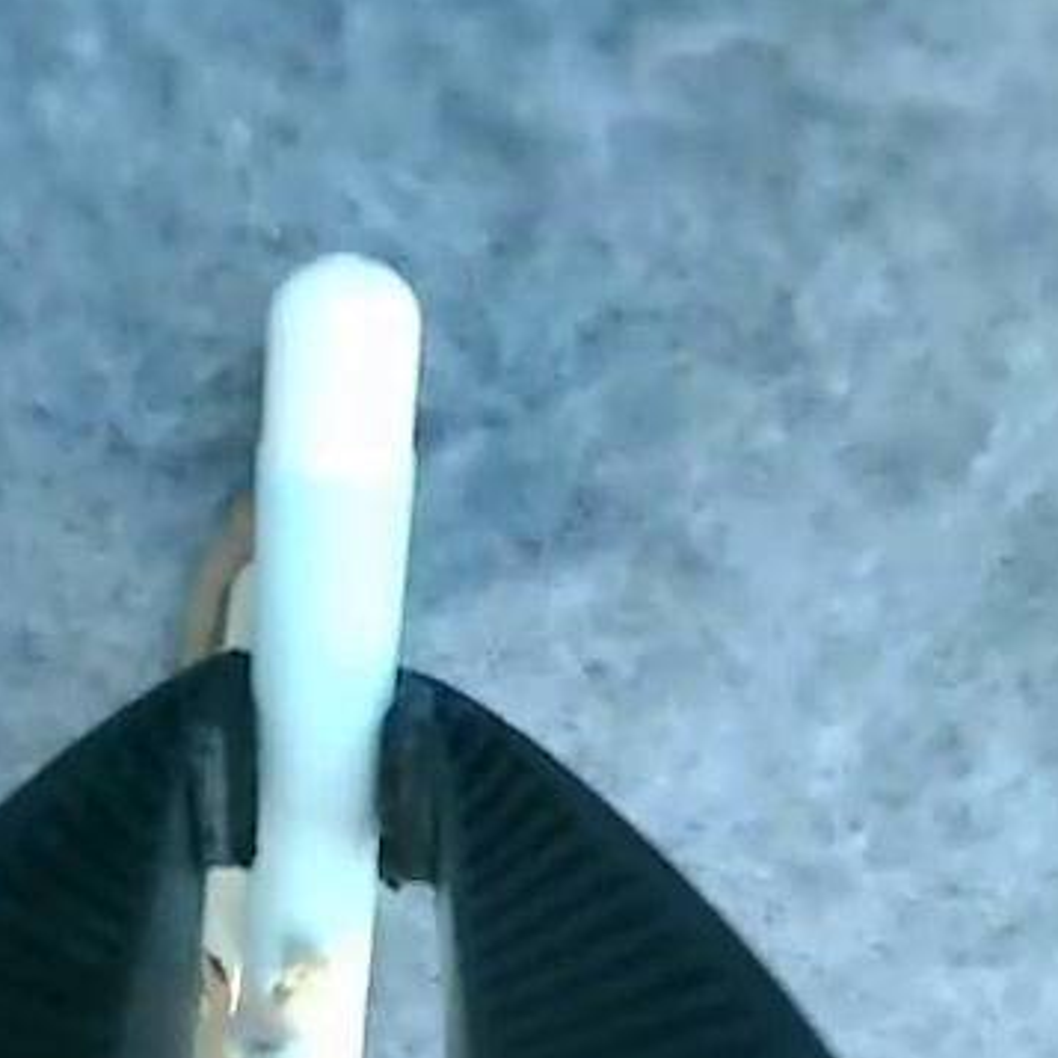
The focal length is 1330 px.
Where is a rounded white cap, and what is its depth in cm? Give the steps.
Pixel: (348, 324)
Opposite edges: (335, 469), (350, 256)
Apparent span = √((350 - 335)² + (469 - 256)²) = 214 px
True span ≈ 1.7 cm
Distance from the camera = focal length × true span / apparent span = 1330 × 1.7 / 214 = 10.6 cm
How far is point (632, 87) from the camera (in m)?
0.10
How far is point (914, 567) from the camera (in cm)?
11.9
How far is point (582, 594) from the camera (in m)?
0.12
